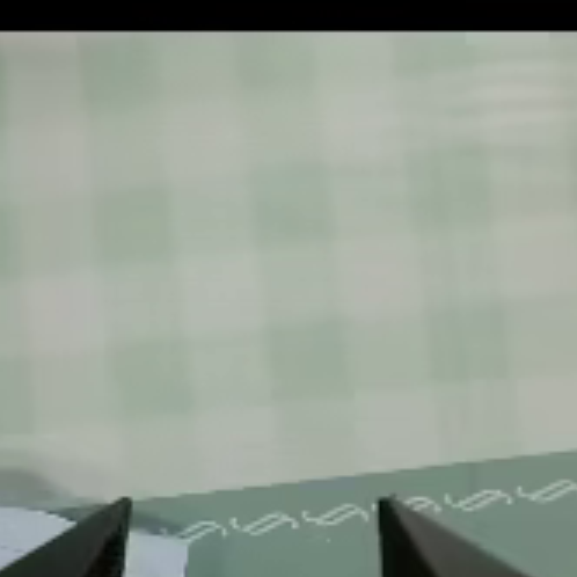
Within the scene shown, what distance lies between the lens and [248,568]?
0.40 m

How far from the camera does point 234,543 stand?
1.318 ft

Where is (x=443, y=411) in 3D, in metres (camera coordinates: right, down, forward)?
(0.081, 0.065, 0.417)

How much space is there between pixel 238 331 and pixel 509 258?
14.8 centimetres

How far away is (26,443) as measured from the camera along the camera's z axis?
1.340 ft

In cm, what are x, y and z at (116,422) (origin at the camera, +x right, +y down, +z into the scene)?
(-9.1, 7.0, 41.1)

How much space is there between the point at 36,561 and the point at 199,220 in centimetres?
29.6

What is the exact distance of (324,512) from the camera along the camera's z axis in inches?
15.97

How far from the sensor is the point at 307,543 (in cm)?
40.3

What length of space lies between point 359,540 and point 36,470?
0.567 ft

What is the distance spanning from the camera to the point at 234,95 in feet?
1.44

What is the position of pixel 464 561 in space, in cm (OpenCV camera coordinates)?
(3.4, 5.3, 15.1)

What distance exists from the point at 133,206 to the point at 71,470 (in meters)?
0.14

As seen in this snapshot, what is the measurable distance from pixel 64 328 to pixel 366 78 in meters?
0.21

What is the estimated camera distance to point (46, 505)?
40.3 centimetres

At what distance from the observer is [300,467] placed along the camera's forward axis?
40.9 centimetres

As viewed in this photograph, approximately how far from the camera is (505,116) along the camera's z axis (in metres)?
0.44

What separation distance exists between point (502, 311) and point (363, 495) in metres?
0.12
